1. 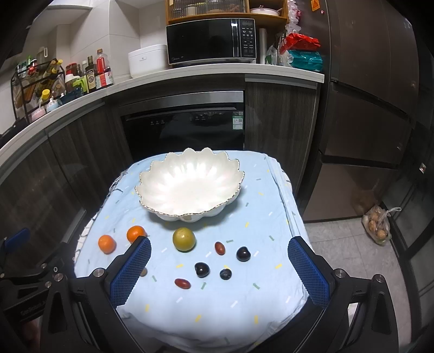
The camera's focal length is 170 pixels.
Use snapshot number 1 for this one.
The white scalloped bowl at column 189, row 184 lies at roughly 48.6 cm from the camera.
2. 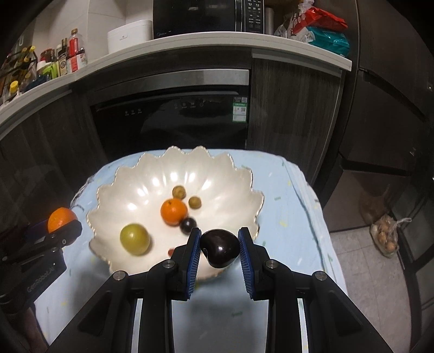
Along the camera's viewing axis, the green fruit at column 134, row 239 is 20.7 cm out.
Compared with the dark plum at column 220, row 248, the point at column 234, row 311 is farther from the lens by 7.3 cm.
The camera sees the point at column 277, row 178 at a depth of 35.9 cm.
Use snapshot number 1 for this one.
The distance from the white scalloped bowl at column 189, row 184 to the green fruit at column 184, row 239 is 20.7 cm.
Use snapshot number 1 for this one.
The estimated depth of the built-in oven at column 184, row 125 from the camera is 68.5 cm.
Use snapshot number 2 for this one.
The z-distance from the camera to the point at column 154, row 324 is 3.9 cm.
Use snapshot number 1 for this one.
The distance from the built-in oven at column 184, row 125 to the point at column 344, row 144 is 71.3 cm.
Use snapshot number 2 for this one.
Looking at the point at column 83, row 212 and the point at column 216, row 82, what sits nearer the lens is the point at column 83, row 212.
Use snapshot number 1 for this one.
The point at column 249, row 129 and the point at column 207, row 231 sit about 49.6 cm from each other.
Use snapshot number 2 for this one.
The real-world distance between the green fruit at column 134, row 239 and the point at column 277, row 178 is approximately 30.4 cm.
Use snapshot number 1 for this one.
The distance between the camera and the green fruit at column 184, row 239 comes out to 31.1 cm.
